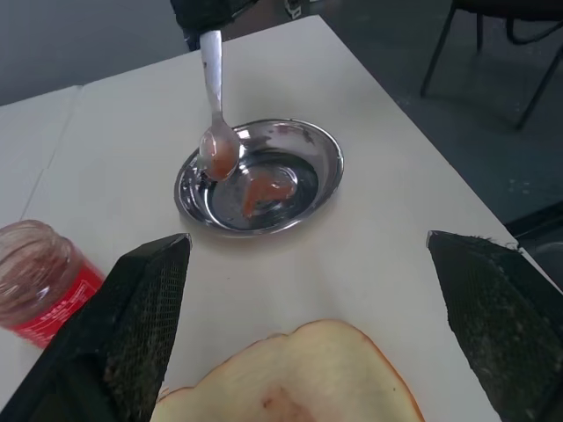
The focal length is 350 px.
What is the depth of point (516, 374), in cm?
6.5
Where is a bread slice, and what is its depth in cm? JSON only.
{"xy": [323, 373], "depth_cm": 17.9}
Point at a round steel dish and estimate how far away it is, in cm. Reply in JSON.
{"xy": [296, 149], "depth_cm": 31.1}
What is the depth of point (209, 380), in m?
0.189
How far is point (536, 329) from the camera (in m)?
0.060
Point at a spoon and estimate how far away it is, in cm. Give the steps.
Pixel: (220, 144)
Edge pixels: (218, 180), (220, 33)
Apparent size = sqrt((220 - 218)**2 + (180 - 33)**2) = 147 px
Real size ~ 10.2 cm
Distance from the camera = focal length * real size / apparent size = 350 * 10.2 / 147 = 24.3 cm
